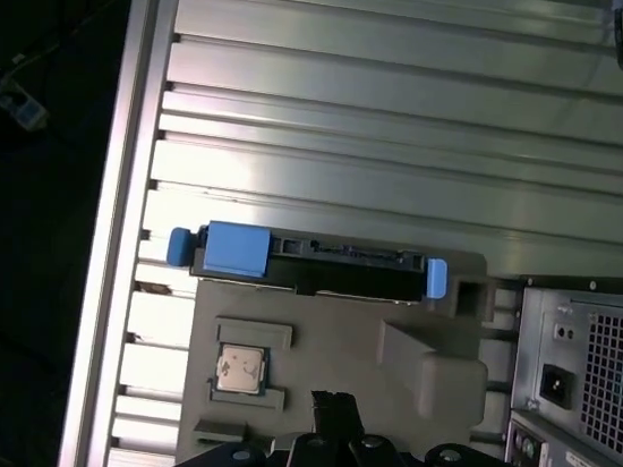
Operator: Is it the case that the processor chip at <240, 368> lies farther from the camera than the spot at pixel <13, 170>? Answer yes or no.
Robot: no
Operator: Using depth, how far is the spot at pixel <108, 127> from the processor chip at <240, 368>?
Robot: ~98.2 centimeters
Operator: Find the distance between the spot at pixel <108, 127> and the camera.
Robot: That's 111.0 centimeters.
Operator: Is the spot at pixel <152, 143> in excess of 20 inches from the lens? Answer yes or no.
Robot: no
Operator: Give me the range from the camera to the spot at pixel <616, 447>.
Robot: Roughly 24.4 centimeters.
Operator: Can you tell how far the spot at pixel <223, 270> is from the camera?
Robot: Roughly 18.4 centimeters.
